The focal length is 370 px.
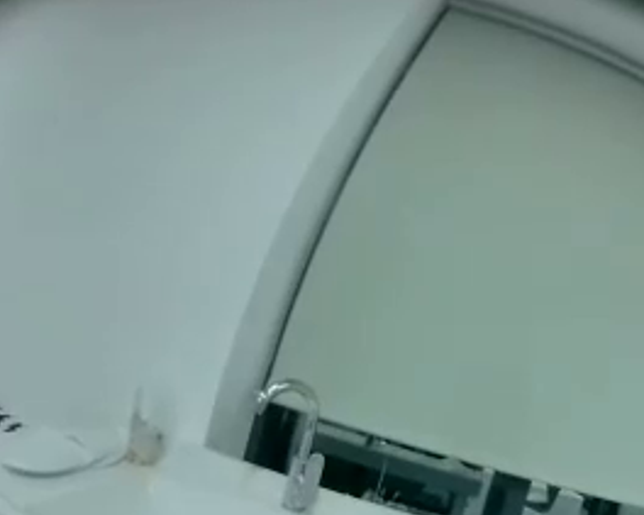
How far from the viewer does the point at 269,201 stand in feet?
3.280

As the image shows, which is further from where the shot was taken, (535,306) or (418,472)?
(418,472)

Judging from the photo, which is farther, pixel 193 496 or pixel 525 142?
pixel 525 142

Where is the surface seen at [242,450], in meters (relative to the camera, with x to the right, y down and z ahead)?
(-0.249, 0.496, 0.980)

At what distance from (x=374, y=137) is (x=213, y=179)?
478mm

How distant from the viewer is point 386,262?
104.8 centimetres

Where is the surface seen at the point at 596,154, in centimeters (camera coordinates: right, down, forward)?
(83.0, -41.0, 103.3)

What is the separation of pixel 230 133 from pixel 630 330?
1254 millimetres

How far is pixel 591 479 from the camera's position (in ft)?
2.193

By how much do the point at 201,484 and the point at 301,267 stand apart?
23.92 inches

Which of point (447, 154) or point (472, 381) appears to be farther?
point (447, 154)

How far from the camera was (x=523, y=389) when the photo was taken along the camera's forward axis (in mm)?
819

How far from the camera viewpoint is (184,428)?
0.851 meters

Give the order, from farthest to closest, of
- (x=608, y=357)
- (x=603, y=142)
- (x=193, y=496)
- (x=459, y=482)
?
(x=459, y=482), (x=603, y=142), (x=608, y=357), (x=193, y=496)

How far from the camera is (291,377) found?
39.47 inches

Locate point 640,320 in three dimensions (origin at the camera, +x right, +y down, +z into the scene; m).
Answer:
(0.893, 0.119, 0.796)

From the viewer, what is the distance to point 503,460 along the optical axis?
764 mm

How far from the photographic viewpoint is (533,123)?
1.123m

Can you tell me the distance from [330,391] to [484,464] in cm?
45.5

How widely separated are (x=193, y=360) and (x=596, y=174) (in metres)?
1.256

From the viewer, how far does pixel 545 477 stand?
71.3 centimetres

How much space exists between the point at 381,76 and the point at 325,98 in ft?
0.785

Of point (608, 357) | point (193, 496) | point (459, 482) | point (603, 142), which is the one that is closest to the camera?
point (193, 496)
